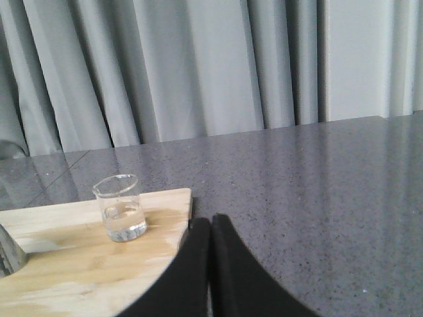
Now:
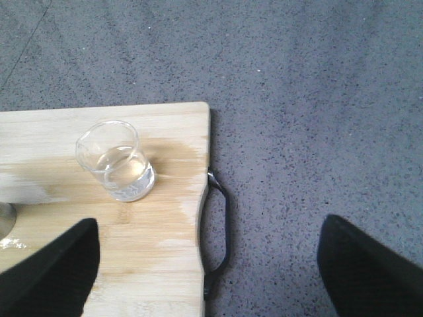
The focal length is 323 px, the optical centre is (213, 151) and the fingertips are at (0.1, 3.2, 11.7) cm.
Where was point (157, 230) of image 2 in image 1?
[145, 254]
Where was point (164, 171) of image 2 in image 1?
[154, 223]
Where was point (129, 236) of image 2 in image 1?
[122, 259]
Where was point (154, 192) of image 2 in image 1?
[145, 235]
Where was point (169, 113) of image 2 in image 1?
[161, 195]
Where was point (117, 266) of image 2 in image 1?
[110, 277]
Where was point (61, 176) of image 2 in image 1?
[71, 234]
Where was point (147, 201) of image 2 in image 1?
[139, 240]
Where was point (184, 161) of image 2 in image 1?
[171, 217]
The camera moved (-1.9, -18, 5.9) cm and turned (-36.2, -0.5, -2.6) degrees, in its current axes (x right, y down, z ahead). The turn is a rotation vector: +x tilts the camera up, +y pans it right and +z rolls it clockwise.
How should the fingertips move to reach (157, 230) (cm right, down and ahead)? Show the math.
In image 1: (145, 254)
Lens distortion: small
With the camera's turn undone = (145, 254) rotated by (36.2, 0.5, 2.6) degrees = (148, 40)
Shift in y = 40 − 230 = -190 px
Pixels from centre = 40 − 151 = -111 px
Depth = (focal length × move down − pixels from centre × move ahead) / shift = (323 × (-18) − (-111) × 5.9) / (-190) = (-5814 − (-654.9)) / (-190) = -5159.1 / (-190) = 27.2 cm
Right of the camera = (x − centre x) × depth / focal length = (157 − 213) × 27.2 / 323 = -4.7 cm
Down from the camera = (y − centre y) × depth / focal length = (230 − 151) × 27.2 / 323 = 6.7 cm
Offset = (right, down, depth) − fingertips = (-4.7, 6.7, 27.2) − (0.1, 3.2, 11.7) = (-4.8, 3.5, 15.5) cm
Would the fingertips close on that exact spot? no
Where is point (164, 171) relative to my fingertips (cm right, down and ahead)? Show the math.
In image 1: (154, 223)
Lens distortion: small
With the camera's turn undone = (154, 223) rotated by (36.2, 0.5, 2.6) degrees = (155, 7)
Shift in y = 7 − 171 = -164 px
Pixels from centre = 7 − 151 = -144 px
Depth = (focal length × move down − pixels from centre × move ahead) / shift = (323 × (-18) − (-144) × 5.9) / (-164) = (-5814 − (-849.6)) / (-164) = -4964.4 / (-164) = 30.3 cm
Right of the camera = (x − centre x) × depth / focal length = (164 − 213) × 30.3 / 323 = -4.6 cm
Down from the camera = (y − centre y) × depth / focal length = (171 − 151) × 30.3 / 323 = 1.9 cm
Offset = (right, down, depth) − fingertips = (-4.6, 1.9, 30.3) − (0.1, 3.2, 11.7) = (-4.7, -1.3, 18.6) cm
Would the fingertips close on that exact spot? no
